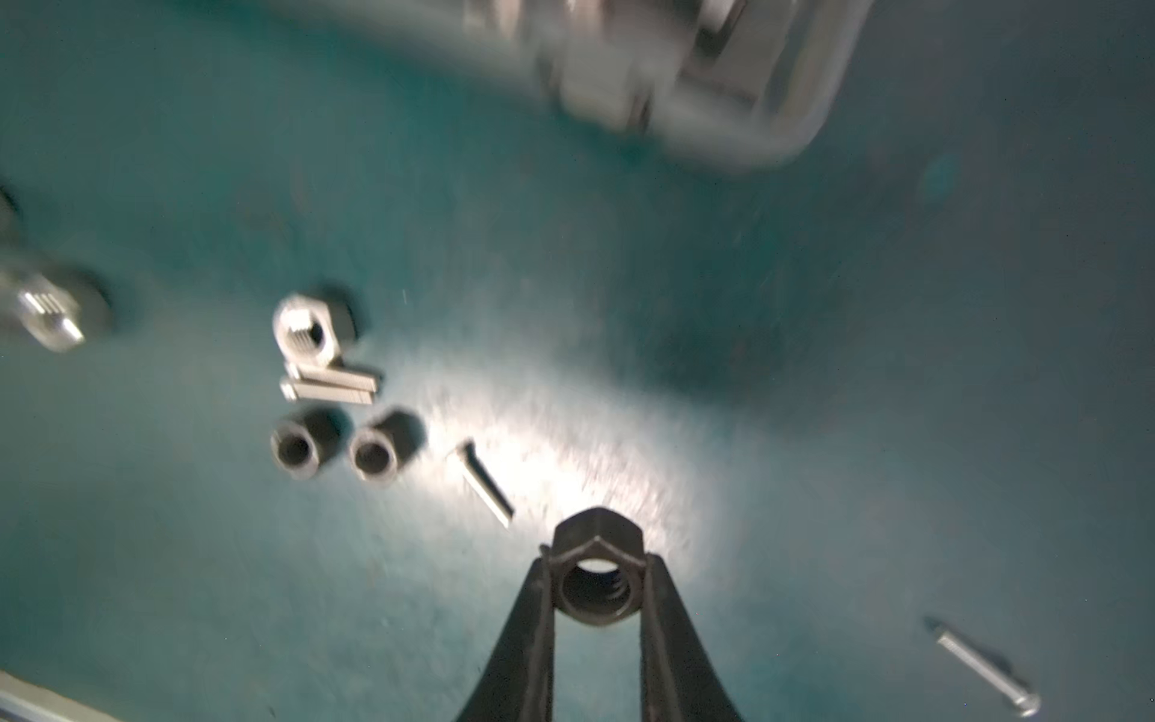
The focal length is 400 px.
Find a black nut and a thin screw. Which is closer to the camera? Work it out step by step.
Black nut: at (599, 547), depth ~ 8.1 cm
Thin screw: at (463, 457), depth ~ 16.8 cm
Depths: 8.1 < 16.8
Answer: black nut
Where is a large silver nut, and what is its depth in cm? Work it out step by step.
Location: (314, 332)
Edges: (307, 364), (320, 298)
Size in pixels = sqrt((320 - 307)**2 + (364 - 298)**2) = 67 px
True size ~ 2.5 cm
Distance = focal length * true size / size in pixels = 400 * 2.5 / 67 = 14.9 cm
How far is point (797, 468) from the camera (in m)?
0.16
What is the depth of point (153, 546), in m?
0.19
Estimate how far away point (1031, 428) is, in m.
0.14
